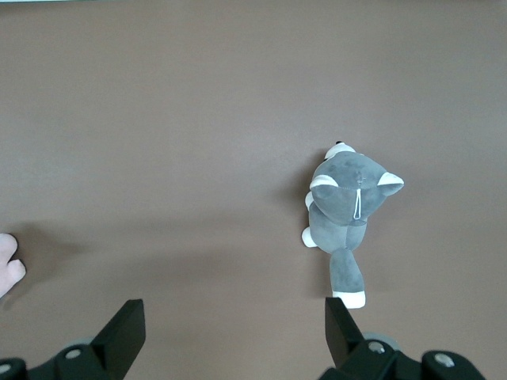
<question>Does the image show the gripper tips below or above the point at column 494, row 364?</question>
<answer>above</answer>
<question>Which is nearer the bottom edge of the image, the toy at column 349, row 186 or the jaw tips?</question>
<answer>the jaw tips</answer>
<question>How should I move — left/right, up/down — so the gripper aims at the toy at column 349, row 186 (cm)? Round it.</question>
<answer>right by 15cm, up by 3cm</answer>
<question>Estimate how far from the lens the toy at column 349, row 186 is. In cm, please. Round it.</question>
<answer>approx. 45cm</answer>
